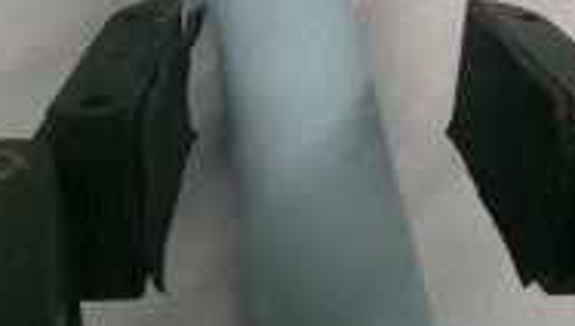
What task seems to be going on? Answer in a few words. Positioning to grasp something
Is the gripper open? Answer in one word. Yes
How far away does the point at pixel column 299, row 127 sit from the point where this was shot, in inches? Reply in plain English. 3.7 inches, roughly.
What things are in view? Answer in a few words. Dark gripper jaws, pale blue strip, whitish surface
